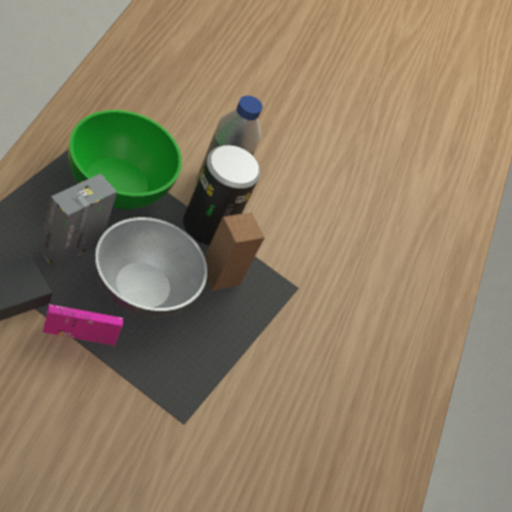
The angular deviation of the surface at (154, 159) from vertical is 35°.
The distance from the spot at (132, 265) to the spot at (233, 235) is 14cm.
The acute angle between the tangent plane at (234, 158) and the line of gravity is 90°.
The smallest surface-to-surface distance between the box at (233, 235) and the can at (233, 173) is 2cm.
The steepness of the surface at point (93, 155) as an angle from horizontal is 45°.
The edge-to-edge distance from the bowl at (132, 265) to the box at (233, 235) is 2cm.
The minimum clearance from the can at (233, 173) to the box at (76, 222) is 11cm.
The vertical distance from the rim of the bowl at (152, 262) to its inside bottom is 5cm.
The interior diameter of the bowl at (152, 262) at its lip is 13cm.
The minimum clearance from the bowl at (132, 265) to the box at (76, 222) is 1cm.
